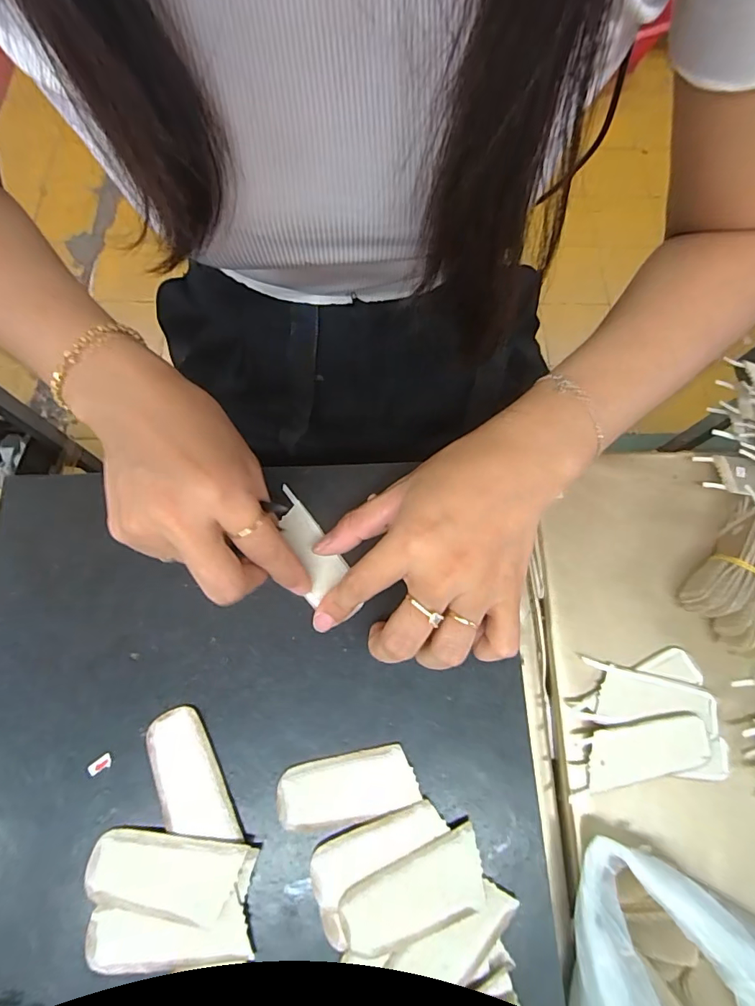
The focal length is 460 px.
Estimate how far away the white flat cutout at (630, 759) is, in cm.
25.9
